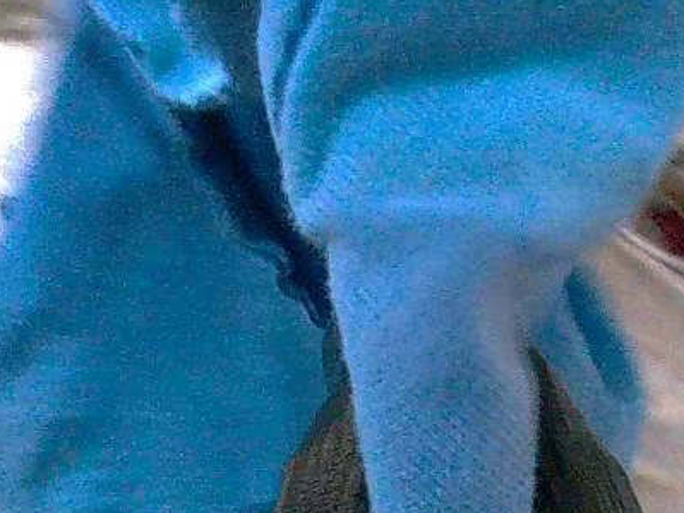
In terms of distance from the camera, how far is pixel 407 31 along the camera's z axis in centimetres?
5.9

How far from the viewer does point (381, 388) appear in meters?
0.059

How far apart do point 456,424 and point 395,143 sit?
2.4 centimetres

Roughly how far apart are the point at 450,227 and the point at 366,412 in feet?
0.058

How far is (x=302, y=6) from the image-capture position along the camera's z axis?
6.3cm

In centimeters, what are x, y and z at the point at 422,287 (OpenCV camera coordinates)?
(0.7, 0.3, 5.7)

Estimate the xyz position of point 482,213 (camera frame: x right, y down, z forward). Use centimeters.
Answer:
(1.2, -0.3, 5.7)

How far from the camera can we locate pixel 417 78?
2.36 inches

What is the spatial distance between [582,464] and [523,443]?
0.015 m

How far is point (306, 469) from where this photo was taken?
6.9cm

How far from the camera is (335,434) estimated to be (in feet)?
0.233

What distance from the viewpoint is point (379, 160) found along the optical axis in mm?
59

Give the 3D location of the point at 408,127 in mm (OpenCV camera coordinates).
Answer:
(6, -11, 59)

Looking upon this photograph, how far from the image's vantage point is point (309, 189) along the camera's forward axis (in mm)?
62

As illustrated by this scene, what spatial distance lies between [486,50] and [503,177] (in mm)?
11

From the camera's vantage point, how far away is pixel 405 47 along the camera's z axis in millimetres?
60

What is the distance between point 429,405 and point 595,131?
2.7 centimetres
